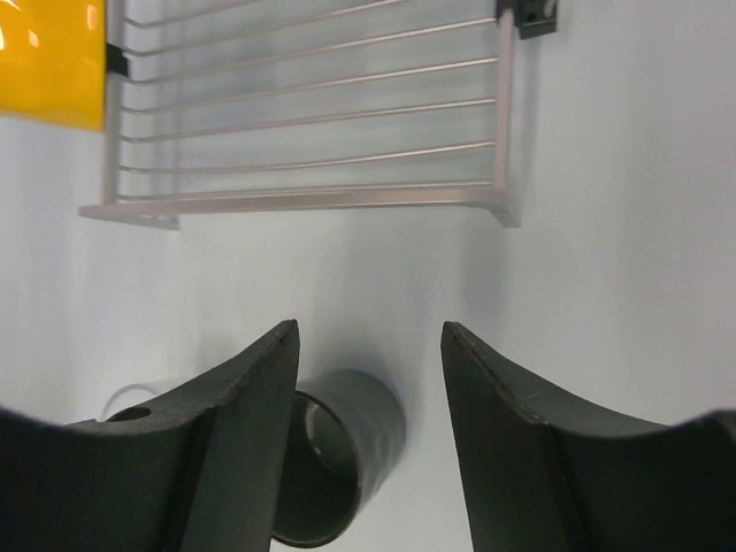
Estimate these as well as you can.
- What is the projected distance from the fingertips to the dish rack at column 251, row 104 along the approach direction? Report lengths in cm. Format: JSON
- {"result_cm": 26.1}
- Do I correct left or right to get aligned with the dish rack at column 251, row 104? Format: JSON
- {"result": "left"}
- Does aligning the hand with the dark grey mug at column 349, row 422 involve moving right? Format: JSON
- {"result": false}
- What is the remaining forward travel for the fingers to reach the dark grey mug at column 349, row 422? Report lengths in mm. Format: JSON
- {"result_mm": 14}
